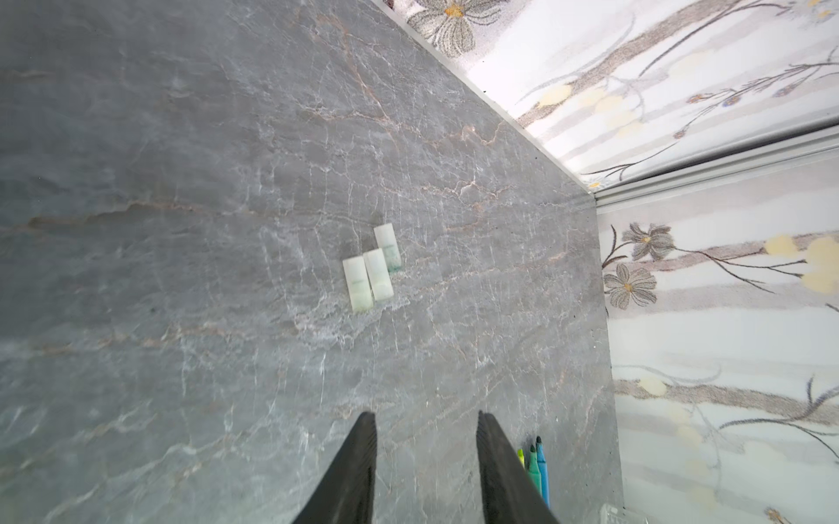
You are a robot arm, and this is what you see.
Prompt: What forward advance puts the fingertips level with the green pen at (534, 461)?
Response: The green pen at (534, 461) is 5.7 inches ahead.

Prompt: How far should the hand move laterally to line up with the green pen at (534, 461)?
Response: Approximately 5.0 inches to the right.

